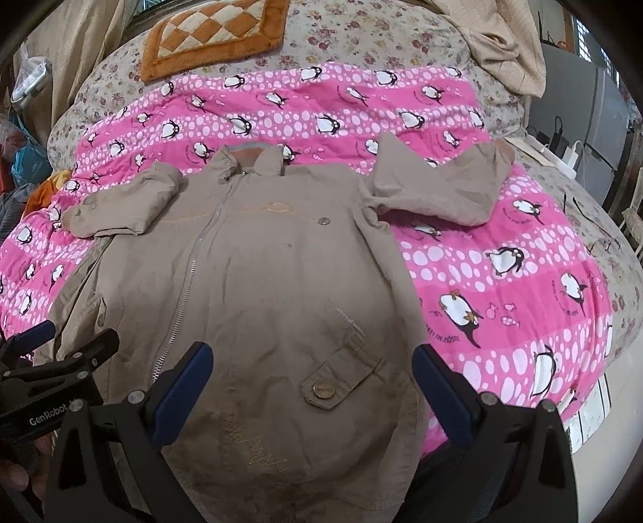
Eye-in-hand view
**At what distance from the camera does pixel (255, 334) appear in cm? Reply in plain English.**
It's roughly 18.6cm from the lens.

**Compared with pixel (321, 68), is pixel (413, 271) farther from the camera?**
no

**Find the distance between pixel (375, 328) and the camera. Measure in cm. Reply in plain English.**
Depth: 18.7cm.

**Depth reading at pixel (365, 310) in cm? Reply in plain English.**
Close to 19.9cm.

